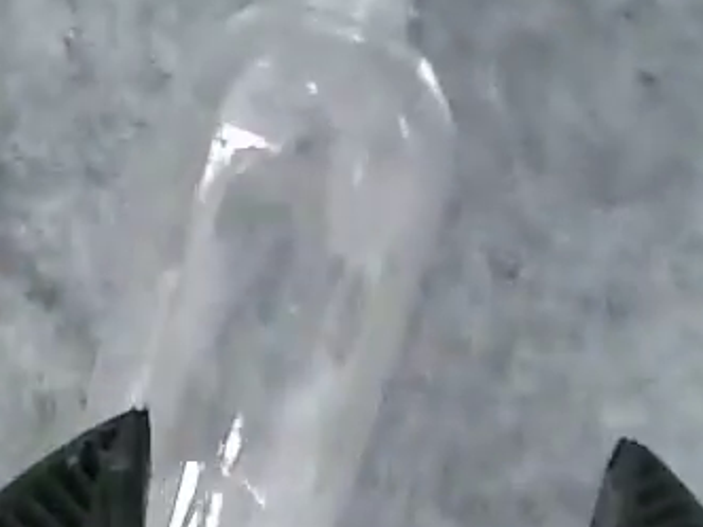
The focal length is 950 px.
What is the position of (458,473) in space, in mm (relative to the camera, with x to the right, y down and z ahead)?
(19, 38, 174)

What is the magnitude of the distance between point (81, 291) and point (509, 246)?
0.072 meters

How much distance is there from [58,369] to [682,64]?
0.113 metres

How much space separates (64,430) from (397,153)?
0.074 metres

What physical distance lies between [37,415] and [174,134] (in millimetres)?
55

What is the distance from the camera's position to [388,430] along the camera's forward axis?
0.557 ft

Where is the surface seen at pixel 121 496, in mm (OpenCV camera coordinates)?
(-28, 29, 116)

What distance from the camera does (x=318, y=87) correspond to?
0.500 feet

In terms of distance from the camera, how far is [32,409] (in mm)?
160

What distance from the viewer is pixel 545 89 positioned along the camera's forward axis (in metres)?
0.157

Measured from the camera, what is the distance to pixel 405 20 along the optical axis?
0.497 ft

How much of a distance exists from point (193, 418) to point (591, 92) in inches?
3.35

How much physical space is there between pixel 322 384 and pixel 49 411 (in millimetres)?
48

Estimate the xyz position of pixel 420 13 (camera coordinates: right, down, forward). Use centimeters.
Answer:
(1.0, -3.9, 15.1)

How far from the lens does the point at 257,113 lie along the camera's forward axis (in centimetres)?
15.2

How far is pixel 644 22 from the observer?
0.156 m

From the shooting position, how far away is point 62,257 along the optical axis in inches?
6.07

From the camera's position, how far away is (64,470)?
0.113m
